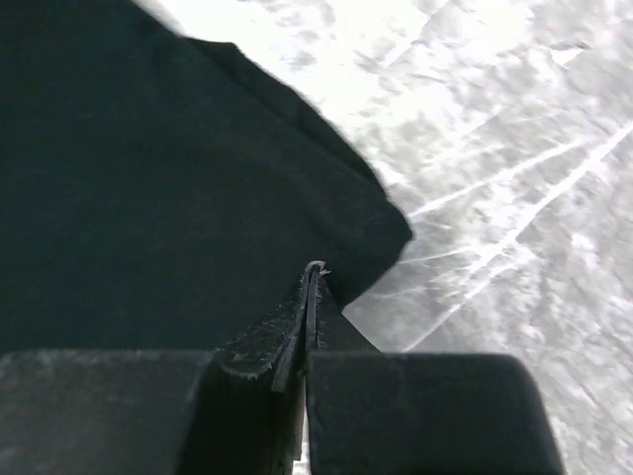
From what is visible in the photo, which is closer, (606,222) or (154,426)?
(154,426)

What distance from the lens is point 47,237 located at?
0.159 m

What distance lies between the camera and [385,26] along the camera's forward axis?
6.64 inches

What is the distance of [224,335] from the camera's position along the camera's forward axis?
0.169m

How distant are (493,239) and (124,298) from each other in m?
0.167

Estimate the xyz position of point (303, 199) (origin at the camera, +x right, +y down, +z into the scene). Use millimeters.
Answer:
(-8, -15, 157)

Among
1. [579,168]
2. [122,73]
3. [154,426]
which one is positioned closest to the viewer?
[154,426]

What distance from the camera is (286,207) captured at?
15.9 cm

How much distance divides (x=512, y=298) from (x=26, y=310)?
0.716ft

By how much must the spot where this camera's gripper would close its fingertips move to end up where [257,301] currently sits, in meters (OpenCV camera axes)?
(-0.023, 0.010, 0.018)

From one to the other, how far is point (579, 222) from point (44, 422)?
20.8cm

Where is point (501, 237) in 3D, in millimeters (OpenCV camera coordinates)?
(84, 1, 182)

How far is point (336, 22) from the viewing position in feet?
0.552

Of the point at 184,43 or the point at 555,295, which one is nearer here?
the point at 184,43

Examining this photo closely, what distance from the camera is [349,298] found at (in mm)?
178

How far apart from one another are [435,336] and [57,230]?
0.574 feet

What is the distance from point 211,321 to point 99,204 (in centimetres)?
6.6

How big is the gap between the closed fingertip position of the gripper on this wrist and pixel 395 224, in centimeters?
4.2

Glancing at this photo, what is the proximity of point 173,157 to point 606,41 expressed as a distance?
0.633ft

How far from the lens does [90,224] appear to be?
15.8 cm

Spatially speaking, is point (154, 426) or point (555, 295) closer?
point (154, 426)

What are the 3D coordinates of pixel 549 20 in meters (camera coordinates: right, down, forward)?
(0.098, -0.094, 0.168)

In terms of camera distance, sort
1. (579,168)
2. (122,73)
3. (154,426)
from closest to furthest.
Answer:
(154,426) < (122,73) < (579,168)

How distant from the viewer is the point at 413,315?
0.188 meters

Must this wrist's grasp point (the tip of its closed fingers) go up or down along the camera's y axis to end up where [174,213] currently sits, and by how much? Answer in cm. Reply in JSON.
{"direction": "up", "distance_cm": 2.8}

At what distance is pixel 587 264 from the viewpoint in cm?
18.4

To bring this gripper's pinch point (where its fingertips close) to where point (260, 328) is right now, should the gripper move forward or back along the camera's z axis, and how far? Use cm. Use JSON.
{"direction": "back", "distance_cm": 5.5}
